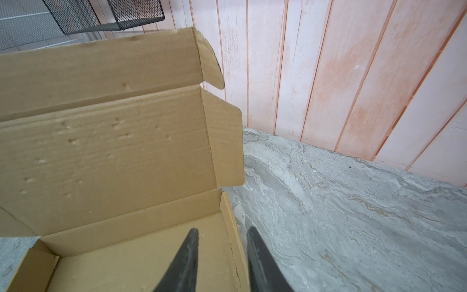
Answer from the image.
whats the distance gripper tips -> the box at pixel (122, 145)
13.3 centimeters
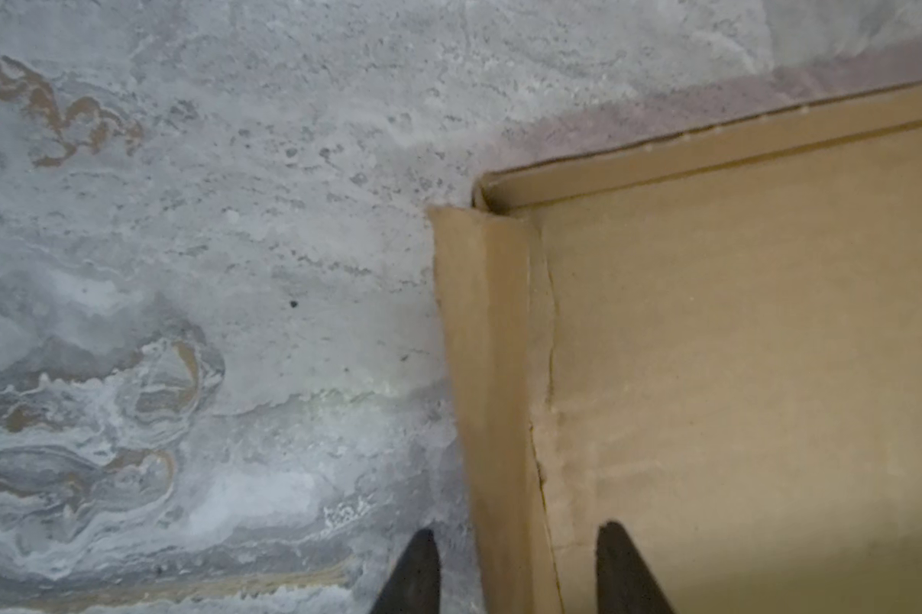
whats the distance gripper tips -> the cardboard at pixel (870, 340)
10.7 centimeters
